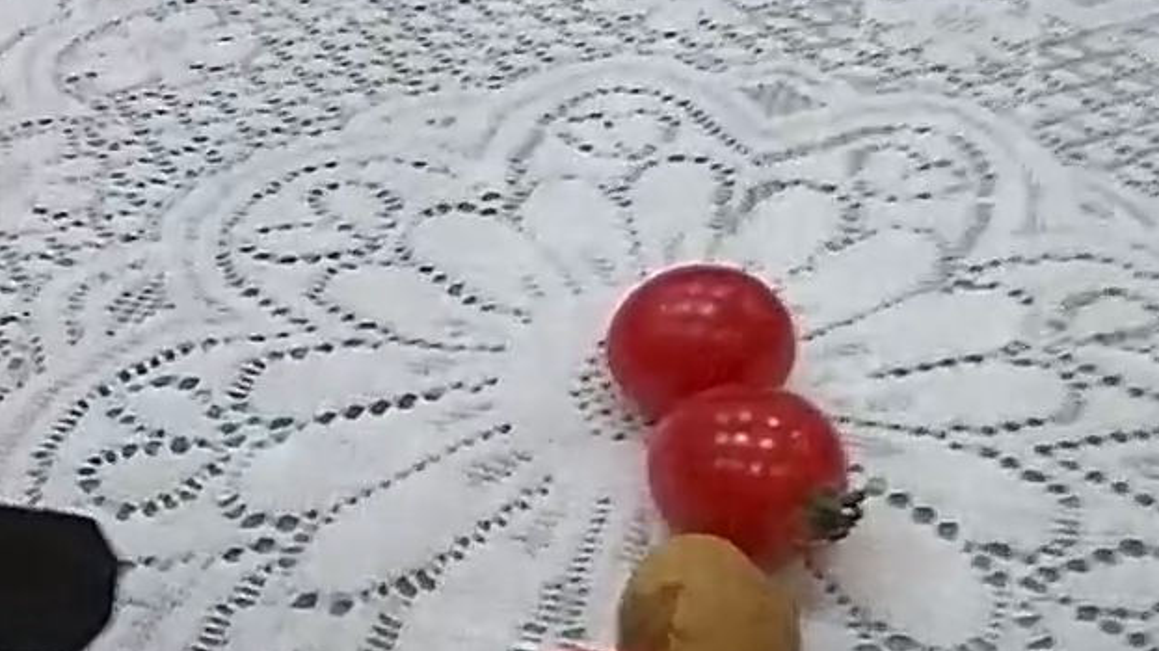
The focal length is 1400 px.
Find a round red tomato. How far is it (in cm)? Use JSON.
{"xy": [691, 330], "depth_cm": 23.6}
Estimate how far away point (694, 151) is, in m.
0.322
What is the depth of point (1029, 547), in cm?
22.9
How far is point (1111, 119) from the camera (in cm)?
34.6
